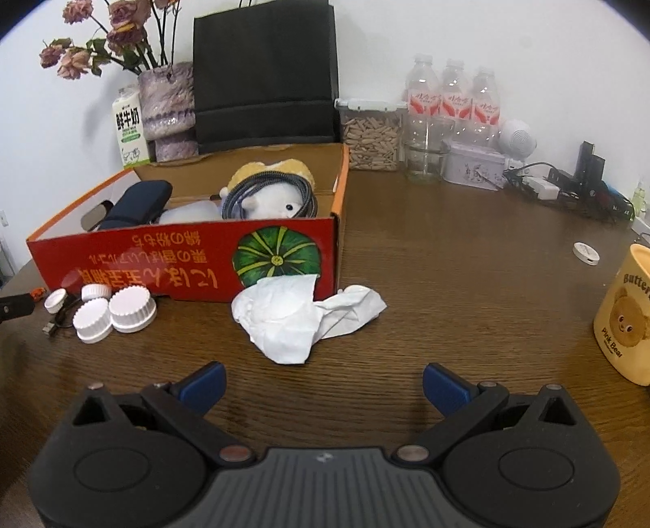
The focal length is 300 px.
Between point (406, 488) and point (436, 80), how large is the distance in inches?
23.09

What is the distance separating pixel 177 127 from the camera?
1.491 ft

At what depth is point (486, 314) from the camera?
206 millimetres

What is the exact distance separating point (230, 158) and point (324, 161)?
0.13 m

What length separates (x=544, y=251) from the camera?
11.05 inches

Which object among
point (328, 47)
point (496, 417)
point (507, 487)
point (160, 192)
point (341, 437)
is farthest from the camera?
point (328, 47)

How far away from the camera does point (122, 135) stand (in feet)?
1.57

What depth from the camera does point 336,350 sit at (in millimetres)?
186

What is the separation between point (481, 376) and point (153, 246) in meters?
0.23

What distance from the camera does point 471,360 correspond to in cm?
17.4

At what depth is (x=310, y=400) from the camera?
15.7 cm

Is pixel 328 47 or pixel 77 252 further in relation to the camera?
pixel 328 47

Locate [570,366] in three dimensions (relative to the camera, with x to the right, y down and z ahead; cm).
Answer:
(17.6, 5.3, 15.9)

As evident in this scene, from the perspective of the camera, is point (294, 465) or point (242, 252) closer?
point (294, 465)

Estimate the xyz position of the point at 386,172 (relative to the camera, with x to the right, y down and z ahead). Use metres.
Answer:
(0.101, -0.203, 0.475)

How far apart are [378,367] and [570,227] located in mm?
406

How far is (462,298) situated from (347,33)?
0.53 m

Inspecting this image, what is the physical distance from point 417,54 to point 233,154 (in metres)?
0.37

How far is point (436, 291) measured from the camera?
229 mm

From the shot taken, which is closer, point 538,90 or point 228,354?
point 228,354

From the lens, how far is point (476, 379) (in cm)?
16.2

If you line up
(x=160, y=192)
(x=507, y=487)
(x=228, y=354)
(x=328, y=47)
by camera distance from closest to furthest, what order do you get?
(x=507, y=487), (x=228, y=354), (x=160, y=192), (x=328, y=47)

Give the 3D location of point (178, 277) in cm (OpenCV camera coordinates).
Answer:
(-10.9, -1.2, 20.5)
